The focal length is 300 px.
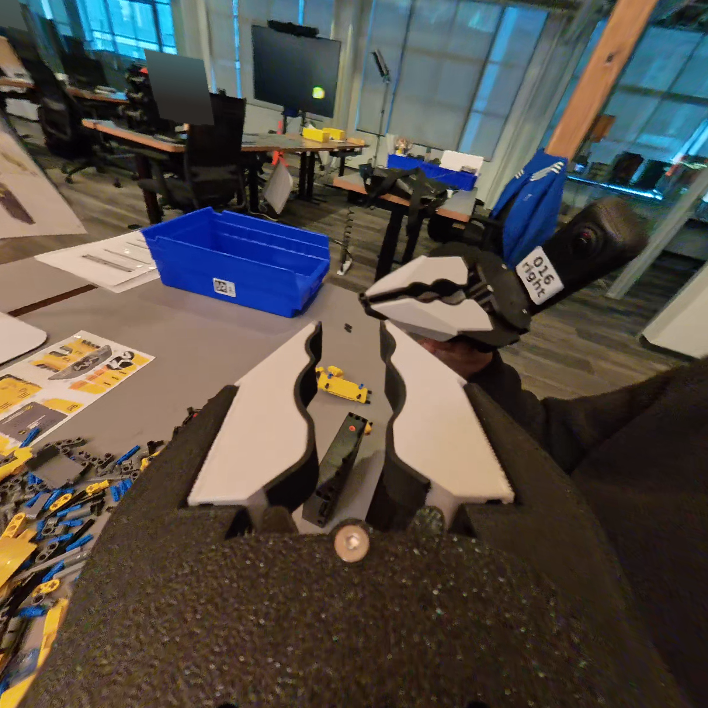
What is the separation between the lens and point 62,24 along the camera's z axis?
4.555 meters

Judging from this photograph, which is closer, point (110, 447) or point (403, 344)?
point (403, 344)

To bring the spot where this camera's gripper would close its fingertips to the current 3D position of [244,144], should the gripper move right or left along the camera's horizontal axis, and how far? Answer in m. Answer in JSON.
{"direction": "left", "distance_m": 0.885}

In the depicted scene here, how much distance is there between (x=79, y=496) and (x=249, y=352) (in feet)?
0.840

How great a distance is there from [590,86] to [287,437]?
2983 millimetres

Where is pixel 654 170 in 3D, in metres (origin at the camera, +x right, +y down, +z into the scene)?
(4.442, -2.719, 4.394)

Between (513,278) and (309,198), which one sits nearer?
(513,278)

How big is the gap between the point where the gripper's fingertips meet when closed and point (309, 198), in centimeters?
455.2

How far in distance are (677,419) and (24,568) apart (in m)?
0.528

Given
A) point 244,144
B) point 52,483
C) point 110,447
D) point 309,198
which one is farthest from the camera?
point 309,198

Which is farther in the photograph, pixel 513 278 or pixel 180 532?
pixel 513 278

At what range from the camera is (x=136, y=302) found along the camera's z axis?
52.0 centimetres

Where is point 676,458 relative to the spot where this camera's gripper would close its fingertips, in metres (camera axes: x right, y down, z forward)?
(0.240, 0.092, 0.068)

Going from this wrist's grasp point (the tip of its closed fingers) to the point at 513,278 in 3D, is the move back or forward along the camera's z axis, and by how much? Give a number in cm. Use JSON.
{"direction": "forward", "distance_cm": 10.3}

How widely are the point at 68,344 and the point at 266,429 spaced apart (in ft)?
1.677

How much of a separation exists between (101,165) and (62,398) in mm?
4318

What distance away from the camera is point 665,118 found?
164.74 inches

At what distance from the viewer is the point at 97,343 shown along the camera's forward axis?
0.431 m

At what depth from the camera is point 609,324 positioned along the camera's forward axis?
8.671 ft

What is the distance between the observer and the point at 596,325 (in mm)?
2584

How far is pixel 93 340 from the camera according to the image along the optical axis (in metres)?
0.433

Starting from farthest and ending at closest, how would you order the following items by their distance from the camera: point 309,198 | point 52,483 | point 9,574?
1. point 309,198
2. point 52,483
3. point 9,574

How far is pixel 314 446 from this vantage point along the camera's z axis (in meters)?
0.076

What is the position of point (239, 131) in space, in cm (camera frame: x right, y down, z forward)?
(-74.3, -144.4, 192.7)

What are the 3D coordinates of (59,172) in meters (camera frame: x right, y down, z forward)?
(-3.151, -1.942, 3.183)

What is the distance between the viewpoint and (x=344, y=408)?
42.0 cm

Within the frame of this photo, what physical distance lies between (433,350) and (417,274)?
88 millimetres
